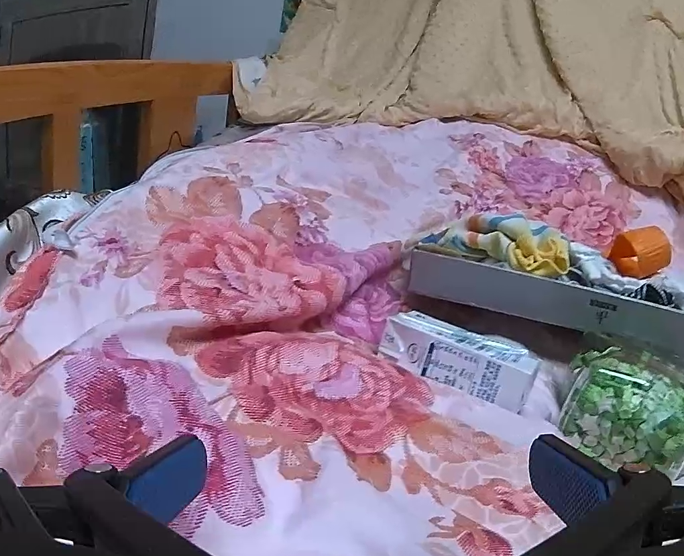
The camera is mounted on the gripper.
Weighing pixel 458,376 against pixel 27,42 for camera distance, the nearer is pixel 458,376.
The distance between the lens and pixel 104,80 is 20.4 in.
Pixel 422,112 has a depth from the camera of 35.6 in.
When pixel 625,161 and pixel 439,50 are compared by camera distance, the farther is pixel 439,50.
The segment joining pixel 625,161 and pixel 104,80 has a length of 32.3 in.
As far as I can tell, pixel 211,166 is 17.8 in from the camera.
